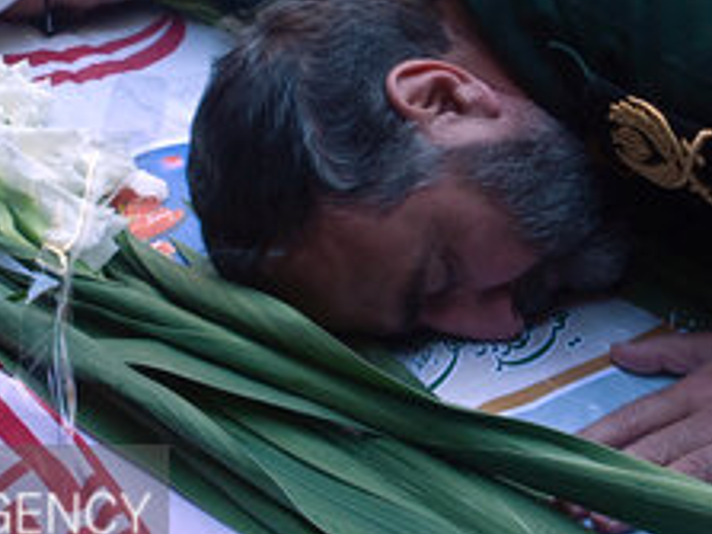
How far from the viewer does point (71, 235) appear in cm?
138

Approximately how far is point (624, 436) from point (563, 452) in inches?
4.9

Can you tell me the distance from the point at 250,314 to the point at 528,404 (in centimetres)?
27

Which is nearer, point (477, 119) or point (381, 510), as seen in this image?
point (381, 510)

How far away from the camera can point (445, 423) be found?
3.64 feet

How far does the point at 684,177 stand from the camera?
1188mm

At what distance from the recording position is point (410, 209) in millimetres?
1223

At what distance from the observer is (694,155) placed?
3.78ft

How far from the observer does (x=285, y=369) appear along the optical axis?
118 cm

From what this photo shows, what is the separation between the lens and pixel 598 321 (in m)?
1.39

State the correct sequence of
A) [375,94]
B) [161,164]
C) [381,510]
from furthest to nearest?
[161,164]
[375,94]
[381,510]

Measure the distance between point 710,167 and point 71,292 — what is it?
0.61m

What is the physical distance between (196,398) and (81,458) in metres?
0.12

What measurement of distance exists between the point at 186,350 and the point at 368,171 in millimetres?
227

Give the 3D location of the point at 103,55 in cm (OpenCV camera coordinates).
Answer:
(-39, -33, 214)

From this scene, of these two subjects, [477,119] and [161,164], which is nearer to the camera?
[477,119]

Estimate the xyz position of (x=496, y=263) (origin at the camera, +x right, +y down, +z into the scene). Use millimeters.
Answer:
(132, -3, 1276)

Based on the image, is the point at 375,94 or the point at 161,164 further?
the point at 161,164

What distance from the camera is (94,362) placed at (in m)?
1.22

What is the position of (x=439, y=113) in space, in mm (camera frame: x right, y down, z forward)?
(79, -146, 1286)

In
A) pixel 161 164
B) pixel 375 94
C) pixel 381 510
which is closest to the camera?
pixel 381 510

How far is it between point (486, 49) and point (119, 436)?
20.8 inches

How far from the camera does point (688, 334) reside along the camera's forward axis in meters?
1.31
